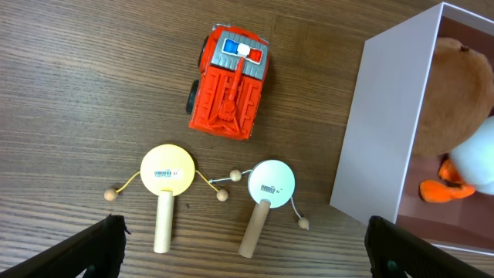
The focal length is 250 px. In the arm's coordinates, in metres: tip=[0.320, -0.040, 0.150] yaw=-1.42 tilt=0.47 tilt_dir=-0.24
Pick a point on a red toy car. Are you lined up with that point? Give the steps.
Red toy car: pixel (234, 58)
Where the gripper would land: (215, 168)
Offset right in the picture ≈ 0.009 m
Offset up in the picture ≈ 0.092 m
Picture right, in the arm's axes = (cos(yaw), sin(yaw)) = (cos(-1.42), sin(-1.42)) = (0.150, -0.989)
Picture up, in the arm's axes = (-sin(yaw), cos(yaw)) = (0.989, 0.150)
Move = offset right × picture right + offset up × picture up = 0.009 × (0.150, -0.989) + 0.092 × (0.989, 0.150) = (0.092, 0.005) m
Goal = tip + move = (0.320, -0.040) + (0.092, 0.005) = (0.412, -0.035) m
Length of the move = √(0.092² + 0.005²) = 0.092 m
Lined up (within 0.02 m)? 0.092 ≥ 0.02, so no
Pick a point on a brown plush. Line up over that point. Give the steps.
Brown plush: pixel (458, 99)
Where the gripper would land: (215, 168)
Offset right in the picture ≈ 0.200 m
Offset up in the picture ≈ 0.067 m
Picture right, in the arm's axes = (cos(yaw), sin(yaw)) = (cos(-1.42), sin(-1.42)) = (0.150, -0.989)
Picture up, in the arm's axes = (-sin(yaw), cos(yaw)) = (0.989, 0.150)
Move = offset right × picture right + offset up × picture up = 0.200 × (0.150, -0.989) + 0.067 × (0.989, 0.150) = (0.096, -0.188) m
Goal = tip + move = (0.320, -0.040) + (0.096, -0.188) = (0.416, -0.228) m
Length of the move = √(0.096² + (-0.188)²) = 0.211 m
Lined up already (within 0.02 m)? 0.211 ≥ 0.02, so no
